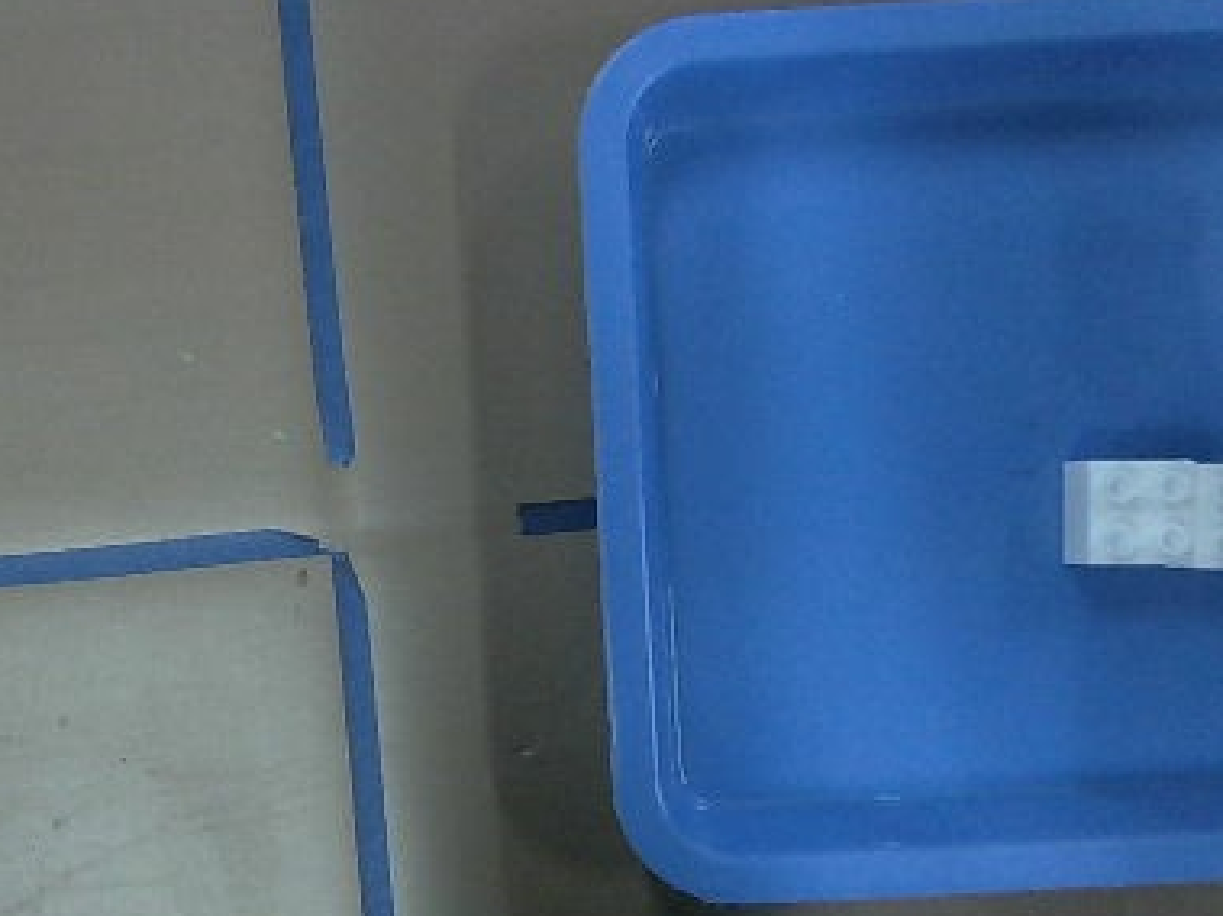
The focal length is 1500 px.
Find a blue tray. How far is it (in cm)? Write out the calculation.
Pixel: (924, 253)
Opposite edges: (995, 1), (1039, 883)
Size in the image = sqrt((1039 - 995)^2 + (883 - 1)^2) = 883 px
Actual size ≈ 26.3 cm
Distance from the camera = focal length * actual size / size in the image = 1500 * 26.3 / 883 = 44.7 cm
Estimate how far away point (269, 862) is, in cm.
48.5
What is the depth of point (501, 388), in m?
0.48
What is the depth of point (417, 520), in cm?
48.1
